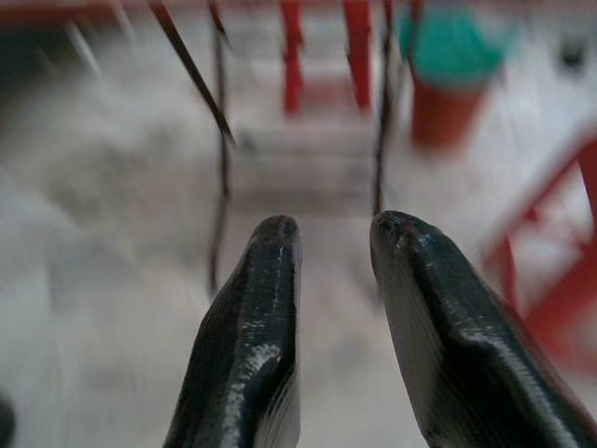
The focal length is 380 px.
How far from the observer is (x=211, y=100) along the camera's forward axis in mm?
736

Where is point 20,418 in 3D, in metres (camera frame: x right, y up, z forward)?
(-0.600, -0.435, 0.828)

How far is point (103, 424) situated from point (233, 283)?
947 millimetres

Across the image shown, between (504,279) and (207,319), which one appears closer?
(207,319)

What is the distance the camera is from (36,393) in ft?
2.794

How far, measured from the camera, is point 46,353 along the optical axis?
0.896 m

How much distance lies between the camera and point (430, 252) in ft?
0.230

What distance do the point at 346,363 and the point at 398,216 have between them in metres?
0.822

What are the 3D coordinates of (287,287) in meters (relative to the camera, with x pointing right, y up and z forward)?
(-0.001, -0.012, 0.065)

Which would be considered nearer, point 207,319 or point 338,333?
point 207,319

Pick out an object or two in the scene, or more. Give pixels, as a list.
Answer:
- red pot (446, 104)

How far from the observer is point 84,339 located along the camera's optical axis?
0.907 m

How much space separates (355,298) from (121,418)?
58.3cm

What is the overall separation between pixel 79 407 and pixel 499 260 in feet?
3.320

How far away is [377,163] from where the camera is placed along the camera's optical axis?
854 millimetres

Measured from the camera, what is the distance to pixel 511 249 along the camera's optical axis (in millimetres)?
867

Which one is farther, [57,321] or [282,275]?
[57,321]

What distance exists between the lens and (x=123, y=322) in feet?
3.028
